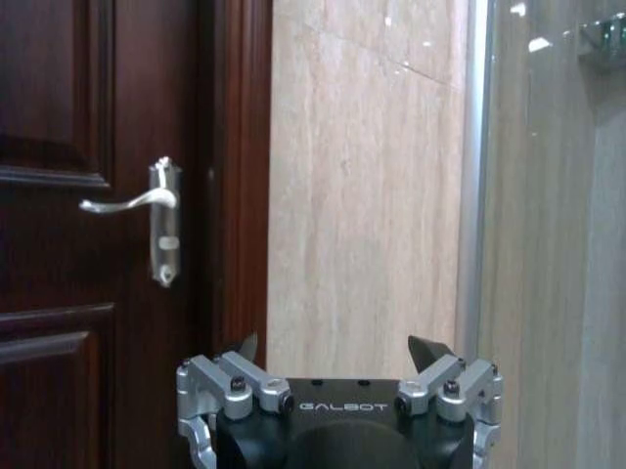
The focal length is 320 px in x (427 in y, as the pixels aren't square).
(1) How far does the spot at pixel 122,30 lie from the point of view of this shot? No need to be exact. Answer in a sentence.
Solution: The scene depth at the spot at pixel 122,30 is 18 in.
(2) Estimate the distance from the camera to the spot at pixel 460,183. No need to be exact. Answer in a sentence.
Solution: The spot at pixel 460,183 appears at a camera distance of 29 in.
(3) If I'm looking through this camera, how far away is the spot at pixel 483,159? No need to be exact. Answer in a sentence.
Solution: Measured from the camera, the spot at pixel 483,159 is 28 in away.
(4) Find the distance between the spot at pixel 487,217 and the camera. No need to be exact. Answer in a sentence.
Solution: The spot at pixel 487,217 is at a depth of 29 in.
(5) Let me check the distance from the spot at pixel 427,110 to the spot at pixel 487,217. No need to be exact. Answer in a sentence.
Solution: The vector from the spot at pixel 427,110 to the spot at pixel 487,217 has a length of 9 in.
